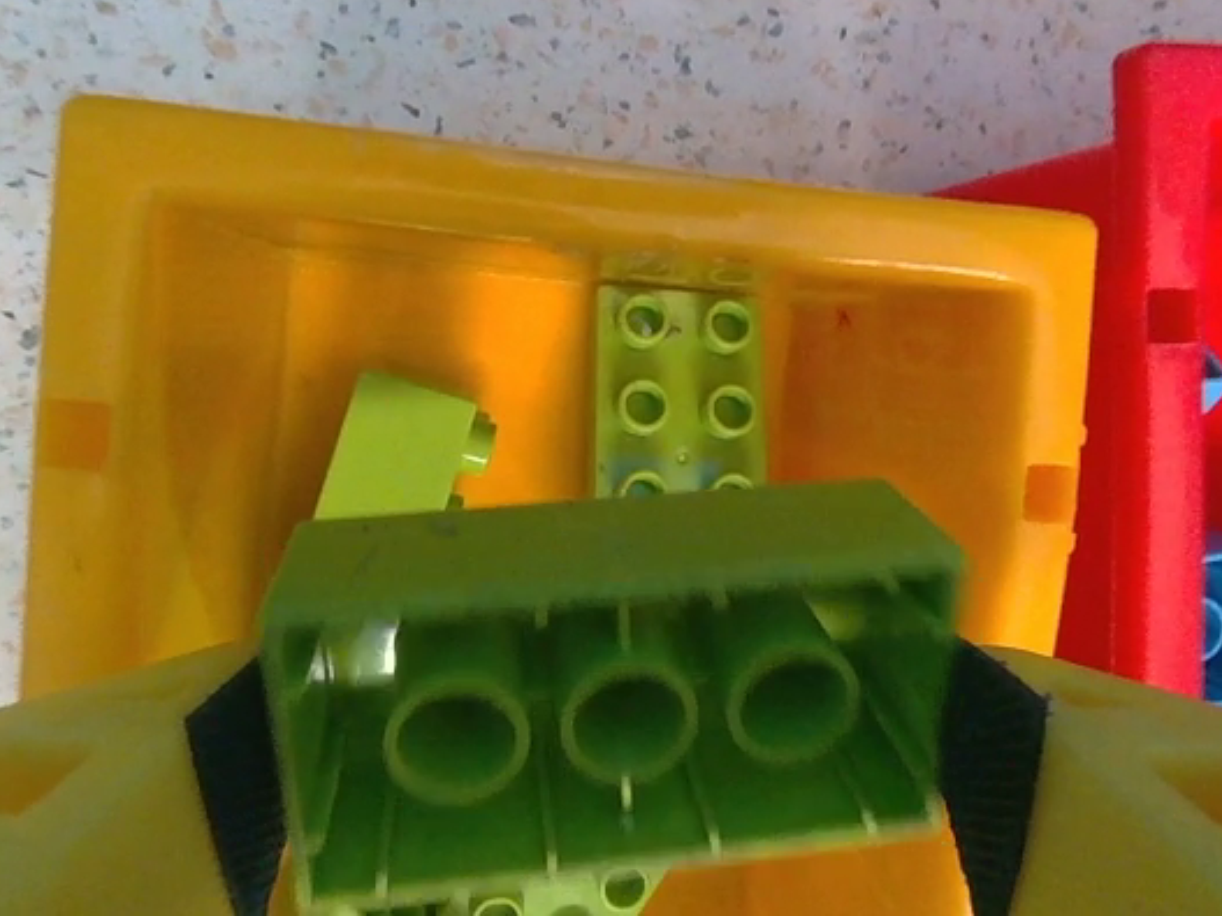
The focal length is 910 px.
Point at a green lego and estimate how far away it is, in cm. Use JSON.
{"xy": [608, 618], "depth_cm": 8.3}
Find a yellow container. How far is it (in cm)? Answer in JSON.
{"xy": [121, 453], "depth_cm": 9.3}
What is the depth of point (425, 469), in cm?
14.1
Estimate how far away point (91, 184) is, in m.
0.091
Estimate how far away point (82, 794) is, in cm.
6.1
